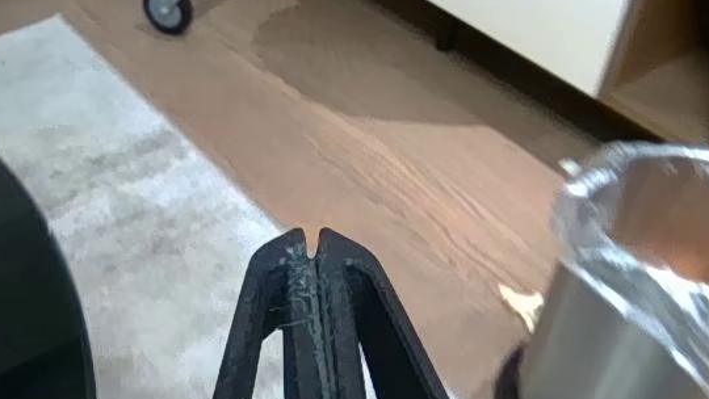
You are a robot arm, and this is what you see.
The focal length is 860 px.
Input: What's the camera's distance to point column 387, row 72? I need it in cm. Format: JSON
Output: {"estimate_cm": 155.6}
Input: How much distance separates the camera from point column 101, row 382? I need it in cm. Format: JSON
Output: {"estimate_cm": 97.0}
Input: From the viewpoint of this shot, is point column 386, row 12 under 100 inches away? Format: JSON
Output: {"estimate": true}
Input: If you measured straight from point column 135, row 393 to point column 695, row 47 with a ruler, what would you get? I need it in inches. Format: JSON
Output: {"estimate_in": 38.0}
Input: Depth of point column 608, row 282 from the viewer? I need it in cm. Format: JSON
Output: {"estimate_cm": 74.3}
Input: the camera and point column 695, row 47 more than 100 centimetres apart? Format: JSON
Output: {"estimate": true}
